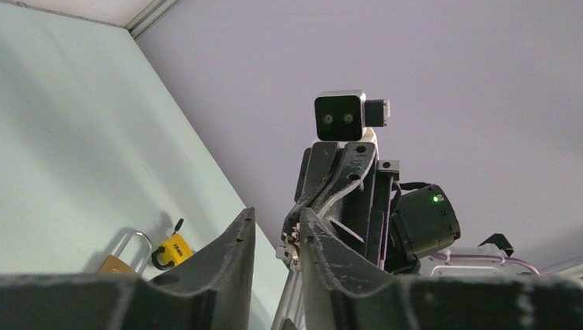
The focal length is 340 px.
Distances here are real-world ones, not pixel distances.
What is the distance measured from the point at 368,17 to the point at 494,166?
0.44 m

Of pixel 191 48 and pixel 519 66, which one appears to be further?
pixel 191 48

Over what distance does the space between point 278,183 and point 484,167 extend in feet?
1.59

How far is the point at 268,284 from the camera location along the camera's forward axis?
0.74 meters

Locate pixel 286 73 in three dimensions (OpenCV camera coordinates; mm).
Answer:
(-14, -216, 796)

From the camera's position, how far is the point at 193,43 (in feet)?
2.66

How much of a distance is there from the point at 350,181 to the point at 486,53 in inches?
26.29

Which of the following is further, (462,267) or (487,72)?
(487,72)

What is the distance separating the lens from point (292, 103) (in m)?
0.81

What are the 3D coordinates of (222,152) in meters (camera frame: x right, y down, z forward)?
(-0.179, -0.033, 0.866)

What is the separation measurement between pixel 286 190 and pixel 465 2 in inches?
22.37

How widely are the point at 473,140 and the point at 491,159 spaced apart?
0.06 meters

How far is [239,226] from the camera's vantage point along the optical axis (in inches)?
4.59

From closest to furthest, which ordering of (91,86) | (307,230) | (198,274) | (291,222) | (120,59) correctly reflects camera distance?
(198,274)
(307,230)
(291,222)
(91,86)
(120,59)

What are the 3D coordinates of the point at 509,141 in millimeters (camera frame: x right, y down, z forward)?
(483, -53, 761)

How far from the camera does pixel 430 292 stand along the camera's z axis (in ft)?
0.11

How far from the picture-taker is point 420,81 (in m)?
0.76

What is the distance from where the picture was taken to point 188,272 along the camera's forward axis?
0.08m

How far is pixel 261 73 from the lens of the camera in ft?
2.64

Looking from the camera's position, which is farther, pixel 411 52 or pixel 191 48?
pixel 191 48

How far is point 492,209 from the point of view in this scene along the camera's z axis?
2.637ft

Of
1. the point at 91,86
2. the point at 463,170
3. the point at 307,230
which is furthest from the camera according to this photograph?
the point at 463,170

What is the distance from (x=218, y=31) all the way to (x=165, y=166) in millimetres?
365
